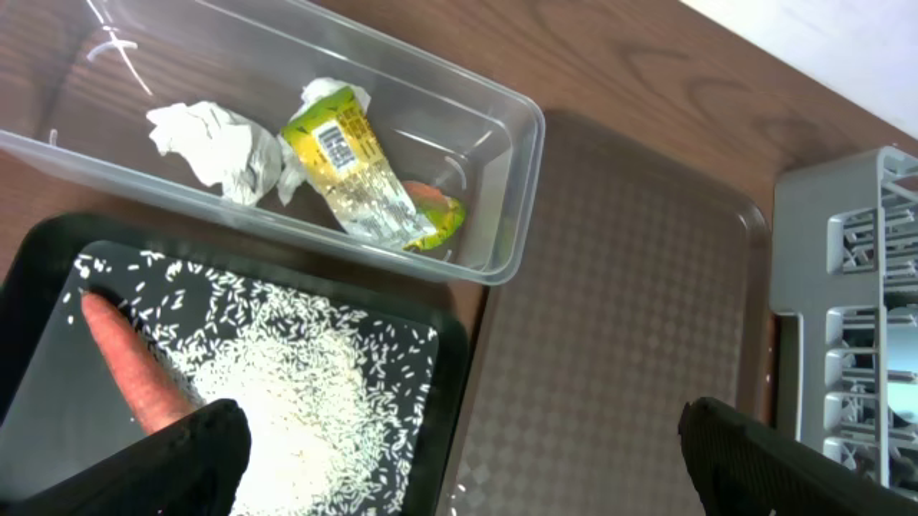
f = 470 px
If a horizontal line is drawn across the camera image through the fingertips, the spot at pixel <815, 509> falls below it.
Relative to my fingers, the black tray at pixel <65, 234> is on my left.
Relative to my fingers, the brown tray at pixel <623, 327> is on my right.
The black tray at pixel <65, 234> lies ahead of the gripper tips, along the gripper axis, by 19.9 centimetres.
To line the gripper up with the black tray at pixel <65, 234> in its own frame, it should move 25.3 centimetres left and 4.3 centimetres down.
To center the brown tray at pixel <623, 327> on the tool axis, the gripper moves 14.8 centimetres right and 17.5 centimetres down.
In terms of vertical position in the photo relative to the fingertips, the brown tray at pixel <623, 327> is further up.
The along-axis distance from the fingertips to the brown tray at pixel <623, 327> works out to 28.9 centimetres.
